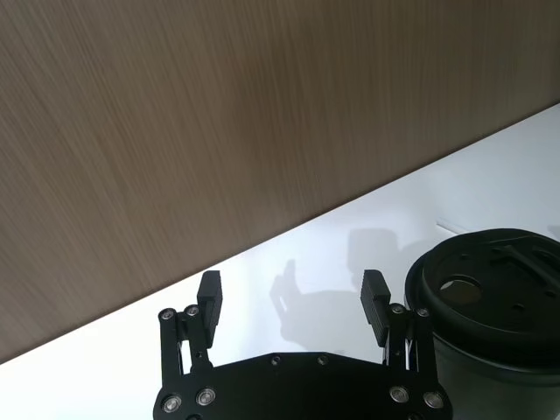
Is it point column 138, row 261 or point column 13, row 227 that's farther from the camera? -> Point column 138, row 261.
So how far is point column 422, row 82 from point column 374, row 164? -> ~12.0 centimeters.
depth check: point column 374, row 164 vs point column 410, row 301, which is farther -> Point column 374, row 164.
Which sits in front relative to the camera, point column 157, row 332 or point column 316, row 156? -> Point column 157, row 332.
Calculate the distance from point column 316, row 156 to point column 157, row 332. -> ~26.0 centimeters.
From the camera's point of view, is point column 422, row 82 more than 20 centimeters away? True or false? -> True.
